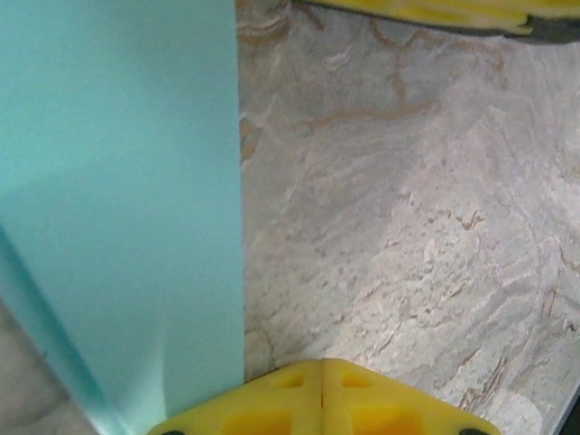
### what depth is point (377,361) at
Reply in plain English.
111mm, roughly.

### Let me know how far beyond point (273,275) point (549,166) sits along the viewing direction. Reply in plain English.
About 83mm.

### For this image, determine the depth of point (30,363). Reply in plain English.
60mm from the camera.

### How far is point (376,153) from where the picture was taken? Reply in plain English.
Close to 100mm.

